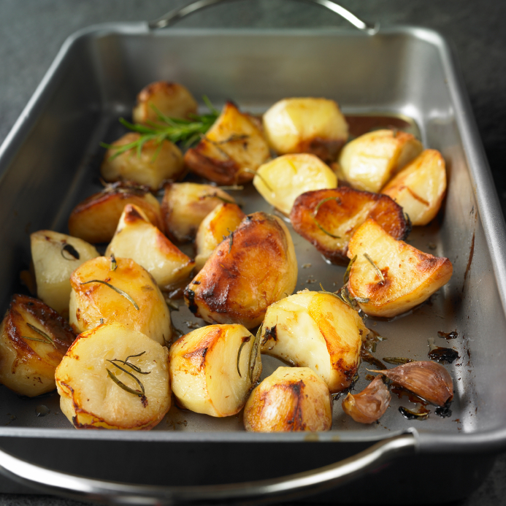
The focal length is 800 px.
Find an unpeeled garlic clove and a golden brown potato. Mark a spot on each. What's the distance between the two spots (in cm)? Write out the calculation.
Unpeeled garlic clove: pixel (423, 380), depth ≈ 37.0 cm
Golden brown potato: pixel (244, 274), depth ≈ 38.8 cm
Gap in the image plane ≈ 9.7 cm
Depth gap = 38.8 − 37.0 = 1.8 cm
Distance = √(gap in the image plane² + depth gap²) = √(9.7² + 1.8²) = 9.9 cm
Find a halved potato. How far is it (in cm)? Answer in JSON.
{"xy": [344, 218], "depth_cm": 43.3}
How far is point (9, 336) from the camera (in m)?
0.374
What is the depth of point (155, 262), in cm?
41.9
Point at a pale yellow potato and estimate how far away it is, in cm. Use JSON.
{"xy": [104, 391], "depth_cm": 34.7}
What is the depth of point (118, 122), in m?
0.578
